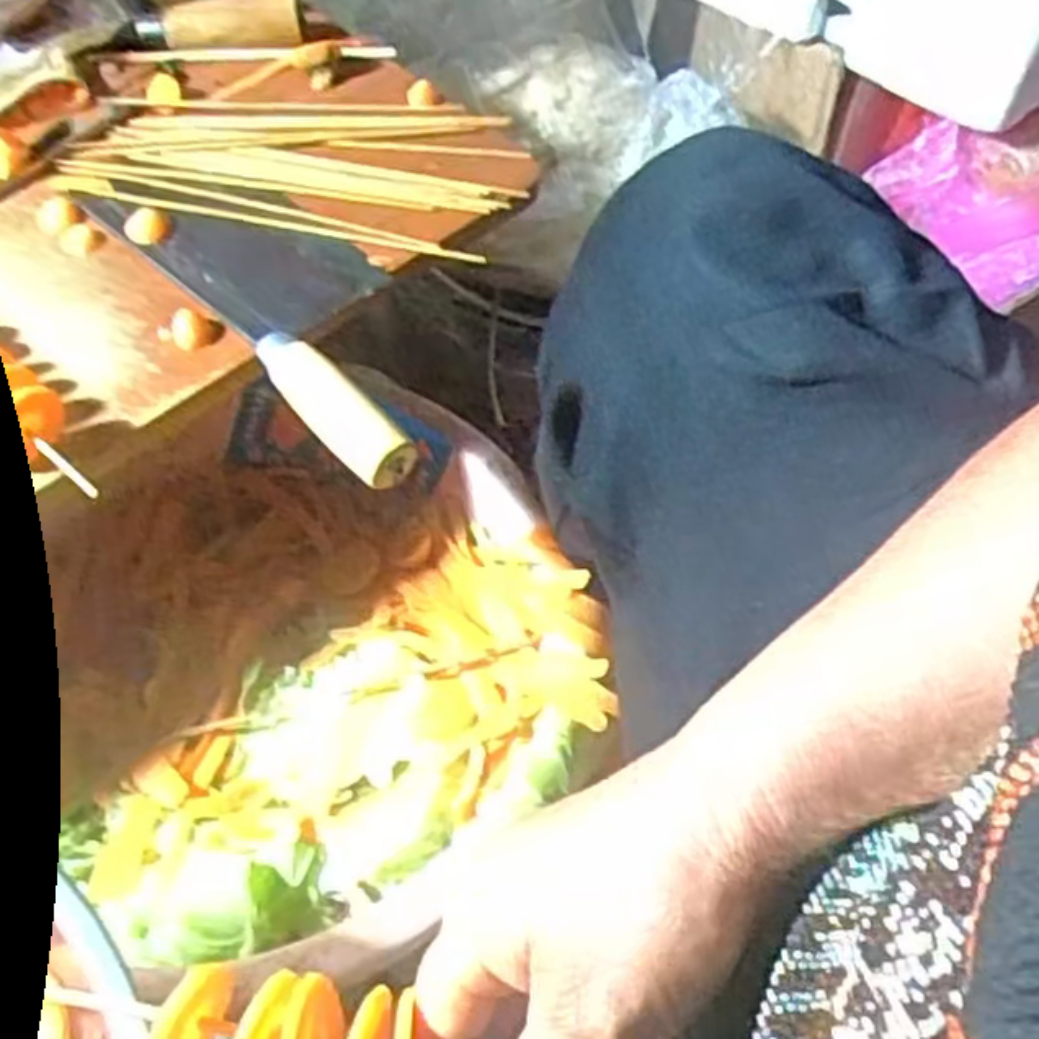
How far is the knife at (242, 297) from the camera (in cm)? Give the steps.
Edge pixels: (87, 194), (386, 488)
Actual span parallel to the image plane ≈ 22.3 cm
Apparent span = √((386 − 87)² + (488 − 194)²) = 419 px
Focal length ≈ 1080 px
Depth = focal length × actual span / apparent span = 1080 × 22.3 / 419 = 57.5 cm
